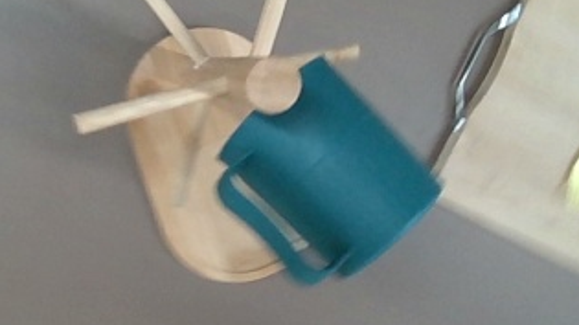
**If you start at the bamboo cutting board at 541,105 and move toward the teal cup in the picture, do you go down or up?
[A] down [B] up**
[A] down

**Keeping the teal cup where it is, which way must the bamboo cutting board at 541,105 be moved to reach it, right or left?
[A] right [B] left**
[B] left

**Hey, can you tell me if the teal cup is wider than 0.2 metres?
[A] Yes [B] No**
[B] No

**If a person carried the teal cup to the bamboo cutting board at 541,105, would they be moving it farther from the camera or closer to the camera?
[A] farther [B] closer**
[A] farther

